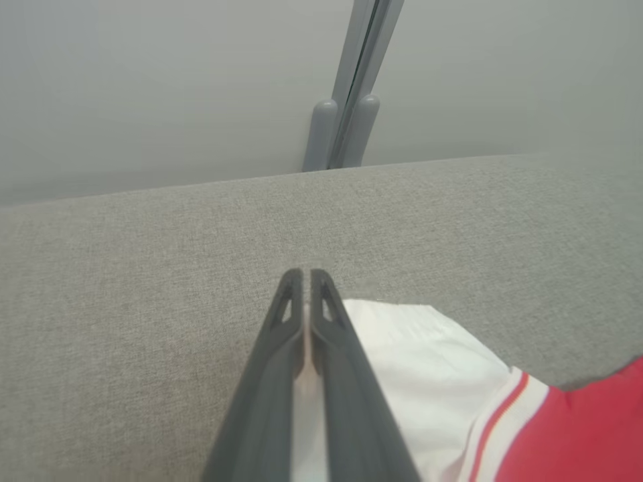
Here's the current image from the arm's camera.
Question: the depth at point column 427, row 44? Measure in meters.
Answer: 0.486 m

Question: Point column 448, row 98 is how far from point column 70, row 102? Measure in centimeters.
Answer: 55.9 cm

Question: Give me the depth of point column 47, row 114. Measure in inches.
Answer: 15.0 in

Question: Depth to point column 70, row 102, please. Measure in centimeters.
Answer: 38.0 cm

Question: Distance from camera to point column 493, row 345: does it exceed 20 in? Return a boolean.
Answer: false

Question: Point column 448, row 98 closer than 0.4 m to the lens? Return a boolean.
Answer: false

